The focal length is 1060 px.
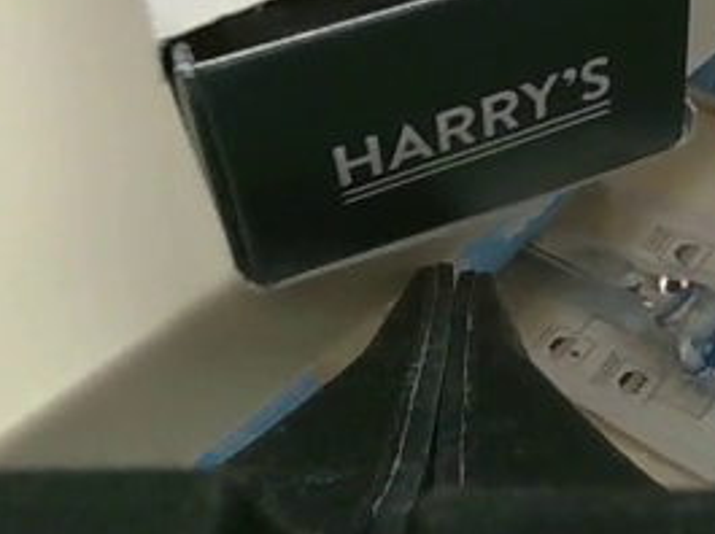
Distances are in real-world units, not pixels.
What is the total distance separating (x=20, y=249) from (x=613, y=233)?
0.292 meters

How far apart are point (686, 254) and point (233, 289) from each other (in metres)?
0.291

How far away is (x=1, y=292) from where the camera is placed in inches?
5.22

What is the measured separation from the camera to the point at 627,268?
373mm

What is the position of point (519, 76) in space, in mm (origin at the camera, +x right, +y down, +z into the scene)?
(17, -20, 109)

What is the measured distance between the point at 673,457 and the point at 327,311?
22.1cm

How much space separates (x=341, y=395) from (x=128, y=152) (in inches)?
2.51

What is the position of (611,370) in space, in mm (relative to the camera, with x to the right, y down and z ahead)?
(87, 36, 358)

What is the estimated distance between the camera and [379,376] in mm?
105

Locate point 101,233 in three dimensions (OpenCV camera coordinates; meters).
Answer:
(-0.032, -0.004, 0.138)

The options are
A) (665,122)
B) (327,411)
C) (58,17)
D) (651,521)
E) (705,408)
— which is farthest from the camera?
(705,408)

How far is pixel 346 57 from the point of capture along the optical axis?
103 mm

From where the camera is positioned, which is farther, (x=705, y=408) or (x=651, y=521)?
(x=705, y=408)

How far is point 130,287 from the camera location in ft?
0.423

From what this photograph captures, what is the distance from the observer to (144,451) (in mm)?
129

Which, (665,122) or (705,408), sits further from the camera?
(705,408)

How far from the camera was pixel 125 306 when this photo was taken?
0.416 ft

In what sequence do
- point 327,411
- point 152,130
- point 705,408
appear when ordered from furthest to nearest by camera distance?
point 705,408
point 152,130
point 327,411

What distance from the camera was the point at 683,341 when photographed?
348 millimetres

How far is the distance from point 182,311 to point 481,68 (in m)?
0.045

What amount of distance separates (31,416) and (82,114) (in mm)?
57

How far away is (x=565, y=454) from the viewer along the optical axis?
3.29 inches

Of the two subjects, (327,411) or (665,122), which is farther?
(665,122)
